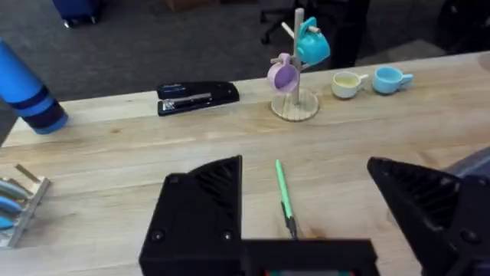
farther from camera: the green pen or the blue cup at pixel x=392, y=80? Reply in plain English. -> I'd go with the blue cup.
The blue cup at pixel x=392, y=80 — how wide is it in reality? Reply in plain English. -> I'd put it at 3.1 inches.
